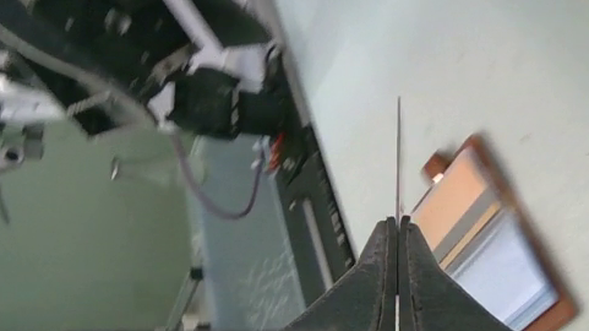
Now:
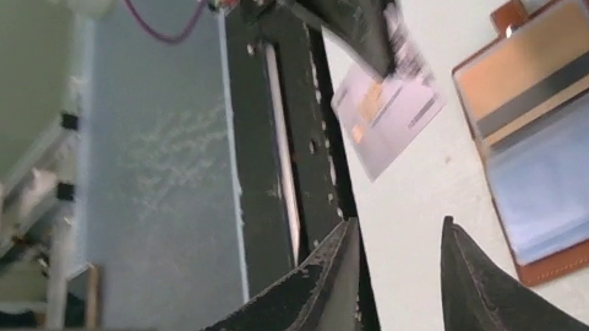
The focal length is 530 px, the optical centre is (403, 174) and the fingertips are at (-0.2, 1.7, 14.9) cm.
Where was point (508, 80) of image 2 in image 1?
[444, 216]
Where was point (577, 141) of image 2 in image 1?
[489, 263]
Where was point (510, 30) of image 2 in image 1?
[435, 179]
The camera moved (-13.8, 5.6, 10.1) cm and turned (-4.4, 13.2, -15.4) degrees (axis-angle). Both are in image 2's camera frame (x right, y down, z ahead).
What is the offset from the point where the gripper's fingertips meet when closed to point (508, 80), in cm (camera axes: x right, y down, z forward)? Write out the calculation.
Same point in image 1: (444, 216)
Lens distortion: small
Corrected for the turn = (444, 216) rotated by (4.4, -13.2, 15.4) degrees = (315, 169)
Shift in x = 315 − 508 = -193 px
Pixels from centre = 315 − 403 = -88 px
Depth = (focal length × move right − pixels from centre × move ahead) ÷ shift = (530 × (-13.8) − (-88) × 10.1) ÷ (-193) = (-7314 − (-888.8)) ÷ (-193) = -6425.2 ÷ (-193) = 33.3 cm
Right of the camera = (x − centre x) × depth ÷ focal length = (508 − 403) × 33.3 ÷ 530 = 6.6 cm
Down from the camera = (y − centre y) × depth ÷ focal length = (80 − 174) × 33.3 ÷ 530 = -5.9 cm
From the fingertips = (right, down, depth) − fingertips = (6.6, -5.9, 33.3) − (-0.2, 1.7, 14.9) = (6.8, -7.6, 18.4) cm
Would closing now pinch that exact spot? no
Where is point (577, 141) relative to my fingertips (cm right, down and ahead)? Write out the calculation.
Same point in image 1: (489, 263)
Lens distortion: small
Corrected for the turn = (489, 263) rotated by (4.4, -13.2, 15.4) degrees = (346, 225)
Shift in x = 346 − 577 = -231 px
Pixels from centre = 346 − 403 = -57 px
Depth = (focal length × move right − pixels from centre × move ahead) ÷ shift = (530 × (-13.8) − (-57) × 10.1) ÷ (-231) = (-7314 − (-575.7)) ÷ (-231) = -6738.3 ÷ (-231) = 29.2 cm
Right of the camera = (x − centre x) × depth ÷ focal length = (577 − 403) × 29.2 ÷ 530 = 9.6 cm
Down from the camera = (y − centre y) × depth ÷ focal length = (141 − 174) × 29.2 ÷ 530 = -1.8 cm
From the fingertips = (right, down, depth) − fingertips = (9.6, -1.8, 29.2) − (-0.2, 1.7, 14.9) = (9.8, -3.5, 14.3) cm
Would closing now pinch that exact spot? no
